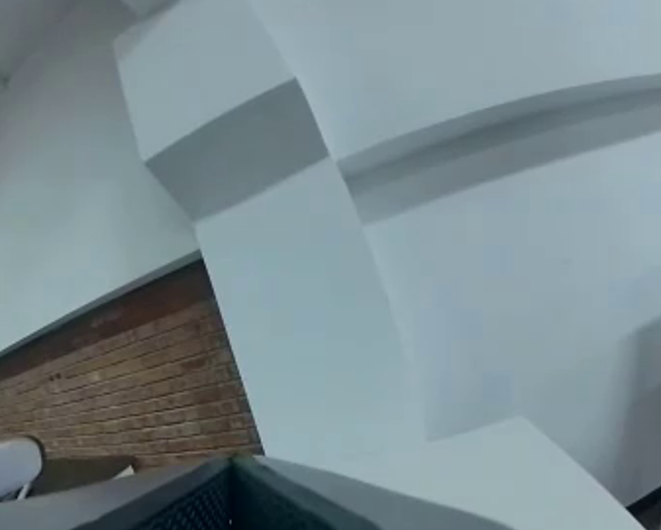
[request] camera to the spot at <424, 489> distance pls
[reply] The image puts the spot at <424, 489> at a depth of 53.8 centimetres.
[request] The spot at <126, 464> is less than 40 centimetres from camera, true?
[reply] no
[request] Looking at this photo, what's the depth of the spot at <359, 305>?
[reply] Looking through the camera, the spot at <359, 305> is about 69.3 centimetres away.
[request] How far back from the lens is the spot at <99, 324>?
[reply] The spot at <99, 324> appears at a camera distance of 93.8 centimetres.
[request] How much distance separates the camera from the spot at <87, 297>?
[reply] The z-distance from the camera to the spot at <87, 297> is 81.1 centimetres.
